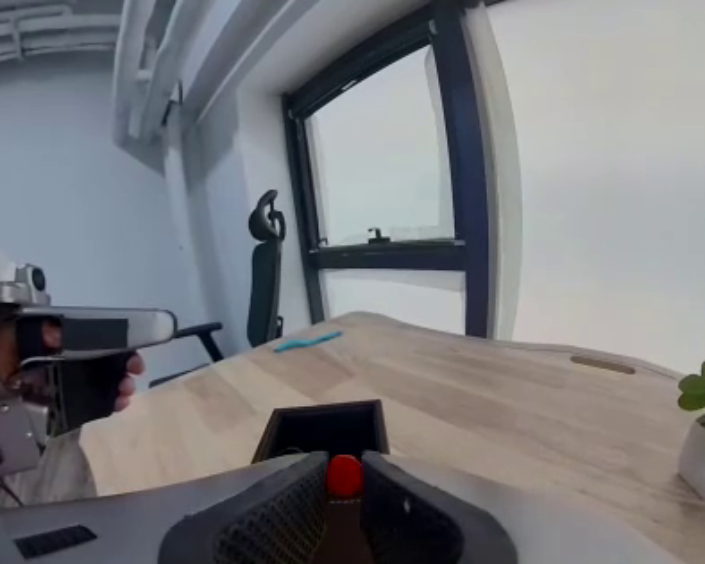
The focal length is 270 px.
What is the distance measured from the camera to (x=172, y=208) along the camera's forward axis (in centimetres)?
154.8

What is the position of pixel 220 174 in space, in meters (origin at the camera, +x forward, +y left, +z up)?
(1.438, 0.745, 0.636)

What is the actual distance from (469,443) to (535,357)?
273 mm

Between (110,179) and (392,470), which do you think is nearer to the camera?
(392,470)

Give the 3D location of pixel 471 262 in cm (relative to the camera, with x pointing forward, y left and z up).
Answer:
(79.9, -36.4, 6.6)

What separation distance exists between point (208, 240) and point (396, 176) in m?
1.365

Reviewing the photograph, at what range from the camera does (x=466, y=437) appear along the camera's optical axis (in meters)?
0.273

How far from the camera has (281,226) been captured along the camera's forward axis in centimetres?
104.6

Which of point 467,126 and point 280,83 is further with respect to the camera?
point 280,83

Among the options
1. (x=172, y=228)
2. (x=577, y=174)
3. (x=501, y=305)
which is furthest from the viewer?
(x=172, y=228)

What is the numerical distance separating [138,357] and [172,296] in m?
1.995

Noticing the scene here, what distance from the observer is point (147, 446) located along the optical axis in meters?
0.290

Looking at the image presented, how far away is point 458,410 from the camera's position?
12.81 inches

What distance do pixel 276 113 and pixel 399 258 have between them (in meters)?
0.987

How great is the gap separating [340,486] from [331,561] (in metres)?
0.103

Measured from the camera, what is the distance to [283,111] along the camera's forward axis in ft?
4.256

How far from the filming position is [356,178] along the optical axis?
1.178 meters

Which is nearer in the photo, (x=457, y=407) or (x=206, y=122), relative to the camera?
(x=457, y=407)

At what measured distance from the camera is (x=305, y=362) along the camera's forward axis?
0.539 metres

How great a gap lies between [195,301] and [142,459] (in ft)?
5.370

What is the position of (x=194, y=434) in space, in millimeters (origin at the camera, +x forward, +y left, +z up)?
(321, 236, -219)

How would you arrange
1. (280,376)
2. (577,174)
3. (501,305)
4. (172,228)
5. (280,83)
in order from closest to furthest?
(280,376)
(577,174)
(501,305)
(280,83)
(172,228)

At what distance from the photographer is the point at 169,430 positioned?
328 mm
